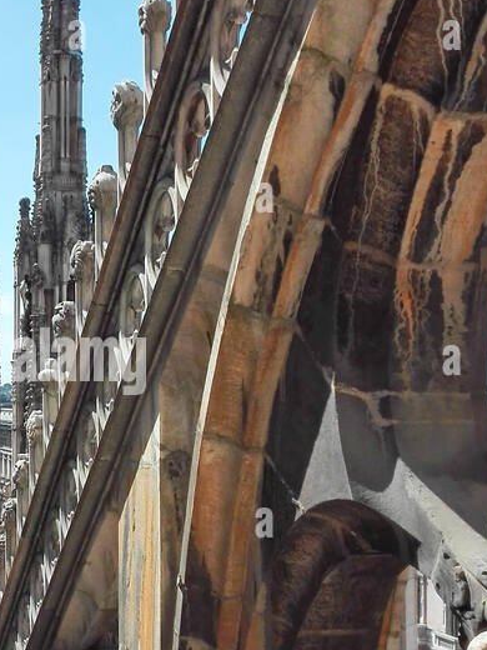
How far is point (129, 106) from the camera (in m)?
4.416
